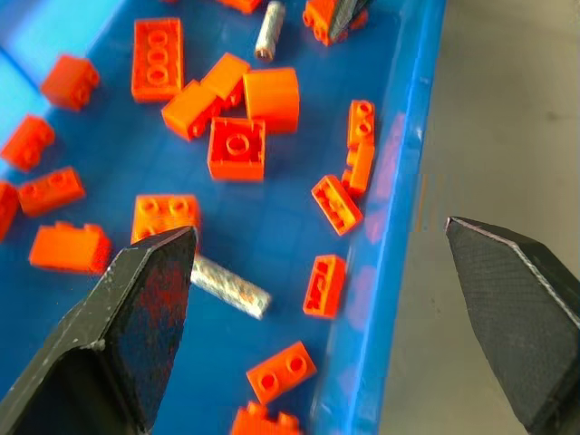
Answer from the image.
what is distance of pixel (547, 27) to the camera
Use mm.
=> Pixel (547, 27) has a depth from the camera of 289 millimeters.
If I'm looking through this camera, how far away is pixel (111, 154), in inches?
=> The depth of pixel (111, 154) is 8.1 inches.
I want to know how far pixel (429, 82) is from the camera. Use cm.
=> Pixel (429, 82) sits 18.3 centimeters from the camera.
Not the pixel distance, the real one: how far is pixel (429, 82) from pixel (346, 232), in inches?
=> As the crow flies, pixel (429, 82) to pixel (346, 232) is 3.5 inches.
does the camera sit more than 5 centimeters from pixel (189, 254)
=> yes
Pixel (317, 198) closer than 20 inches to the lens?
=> yes
